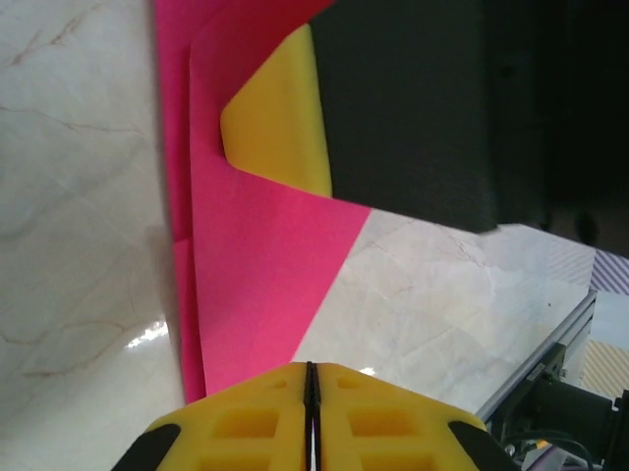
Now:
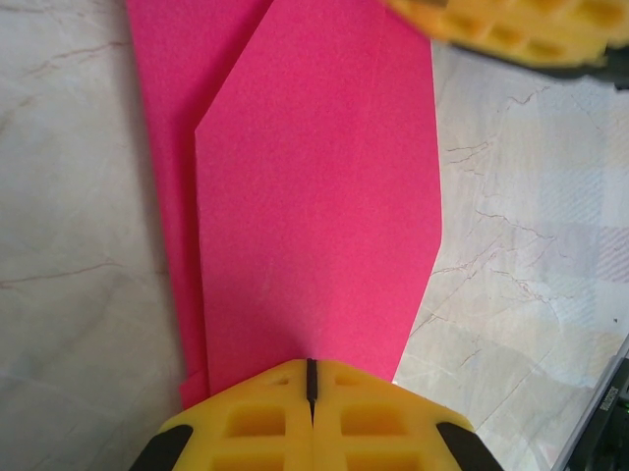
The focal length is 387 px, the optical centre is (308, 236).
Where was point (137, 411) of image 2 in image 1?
[143, 239]
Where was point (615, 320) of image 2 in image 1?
[549, 304]
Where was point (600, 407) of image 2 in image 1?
[527, 378]
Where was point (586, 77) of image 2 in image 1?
moved
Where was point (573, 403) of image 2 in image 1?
[500, 366]
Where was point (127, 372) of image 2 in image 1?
[140, 209]
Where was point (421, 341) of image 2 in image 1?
[361, 261]
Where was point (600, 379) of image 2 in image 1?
[528, 354]
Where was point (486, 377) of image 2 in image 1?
[417, 312]
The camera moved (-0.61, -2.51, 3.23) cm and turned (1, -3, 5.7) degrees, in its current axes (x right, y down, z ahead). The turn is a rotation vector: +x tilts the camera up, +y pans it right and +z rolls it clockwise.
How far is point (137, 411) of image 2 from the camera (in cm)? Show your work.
In image 1: (143, 239)
Lens distortion: small
Corrected for the turn = (143, 239) rotated by (-1, 3, -5.7) degrees = (168, 261)
Shift in y = 261 - 411 = -150 px
Pixels from centre = 261 - 236 = 25 px
Depth = (focal length · move down - pixels from centre · move ahead) / shift = (387 · (-2.51) - 25 · 3.23) / (-150) = (-971.37 - 80.75) / (-150) = -1052.12 / (-150) = 7.0 cm
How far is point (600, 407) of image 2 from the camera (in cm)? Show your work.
In image 1: (527, 378)
Lens distortion: small
Corrected for the turn = (527, 378) rotated by (-1, 3, -5.7) degrees = (570, 366)
Shift in y = 366 - 407 = -41 px
Pixels from centre = 366 - 236 = 130 px
Depth = (focal length · move down - pixels from centre · move ahead) / shift = (387 · (-2.51) - 130 · 3.23) / (-41) = (-971.37 - 419.9) / (-41) = -1391.27 / (-41) = 33.9 cm
